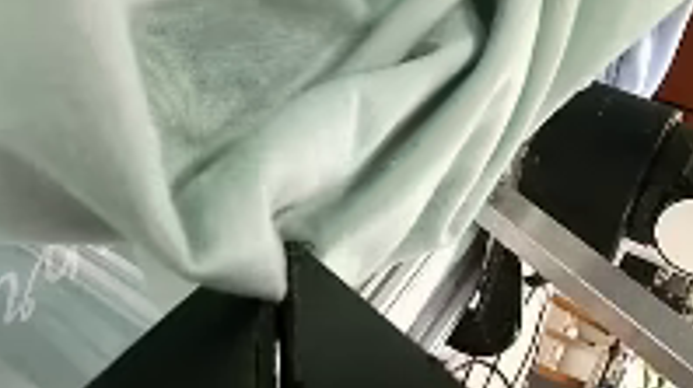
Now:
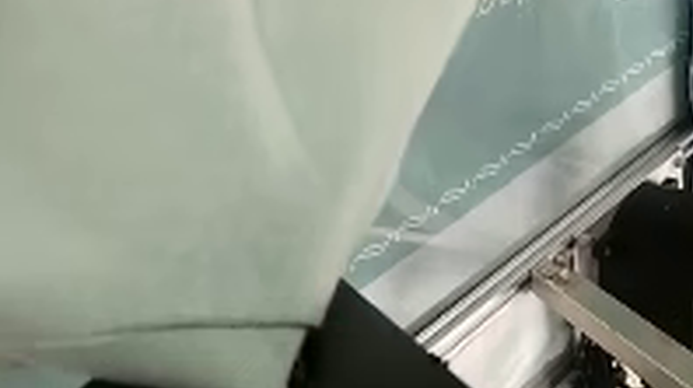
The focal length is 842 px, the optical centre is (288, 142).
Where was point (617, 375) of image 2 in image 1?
[520, 273]
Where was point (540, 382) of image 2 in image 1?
[450, 289]
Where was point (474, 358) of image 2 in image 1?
[408, 292]
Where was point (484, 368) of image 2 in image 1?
[412, 297]
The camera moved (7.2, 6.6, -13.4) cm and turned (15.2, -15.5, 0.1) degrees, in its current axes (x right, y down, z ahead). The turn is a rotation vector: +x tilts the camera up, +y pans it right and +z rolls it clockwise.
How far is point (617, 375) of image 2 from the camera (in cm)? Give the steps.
Match in image 1: (520, 273)
Lens distortion: small
Corrected for the turn = (520, 273) rotated by (-15.2, 15.5, -0.1) degrees = (829, 553)
Disparity in x = 829 - 617 = 212 px
Pixels from centre = 829 - 288 = 541 px
Depth = (focal length * move right - pixels from centre * move ahead) / disparity = (842 * 7.2 - 541 * (-13.4)) / 212 = (6062.4 - (-7249.4)) / 212 = 13311.8 / 212 = 62.8 cm
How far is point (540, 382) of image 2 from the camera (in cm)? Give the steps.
Match in image 1: (450, 289)
Lens distortion: small
Corrected for the turn = (450, 289) rotated by (-15.2, 15.5, -0.1) degrees = (737, 567)
Disparity in x = 737 - 540 = 197 px
Pixels from centre = 737 - 288 = 449 px
Depth = (focal length * move right - pixels from centre * move ahead) / disparity = (842 * 7.2 - 449 * (-13.4)) / 197 = (6062.4 - (-6016.6)) / 197 = 12079 / 197 = 61.3 cm
